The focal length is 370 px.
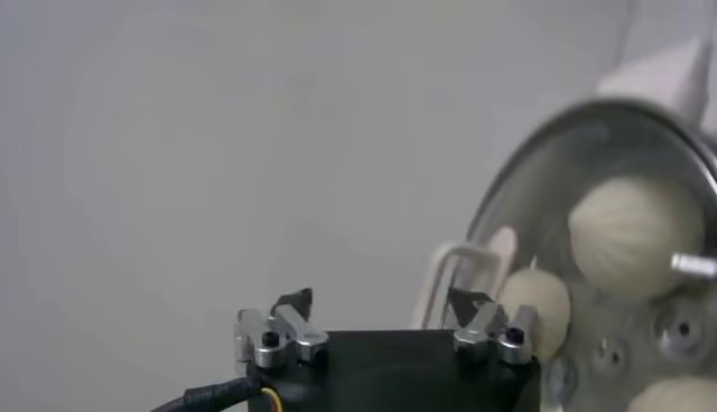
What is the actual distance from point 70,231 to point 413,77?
0.570m

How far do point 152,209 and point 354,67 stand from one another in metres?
0.373

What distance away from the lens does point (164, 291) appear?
0.574 m

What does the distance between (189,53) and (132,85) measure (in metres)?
0.096

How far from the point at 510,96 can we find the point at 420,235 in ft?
0.824

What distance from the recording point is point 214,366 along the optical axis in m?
0.589

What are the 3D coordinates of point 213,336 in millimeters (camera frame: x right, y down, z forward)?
(-230, 197, 583)

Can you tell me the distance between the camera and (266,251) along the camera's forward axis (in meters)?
0.574

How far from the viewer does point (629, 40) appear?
0.543m

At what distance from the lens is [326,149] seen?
563 millimetres

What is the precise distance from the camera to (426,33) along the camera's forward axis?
0.553 metres

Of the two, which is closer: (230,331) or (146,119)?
(146,119)

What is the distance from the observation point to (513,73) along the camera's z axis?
0.557m

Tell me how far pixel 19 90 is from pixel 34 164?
10.5 centimetres

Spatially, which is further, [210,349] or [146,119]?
[210,349]

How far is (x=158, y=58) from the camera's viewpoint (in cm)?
53.5

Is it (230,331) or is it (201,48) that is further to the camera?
(230,331)

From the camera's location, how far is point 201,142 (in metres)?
0.552

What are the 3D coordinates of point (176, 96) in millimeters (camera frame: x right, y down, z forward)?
(-269, -170, 542)

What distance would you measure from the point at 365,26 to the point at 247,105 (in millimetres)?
213

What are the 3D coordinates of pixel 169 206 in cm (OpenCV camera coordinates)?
(-28.7, -0.8, 55.8)
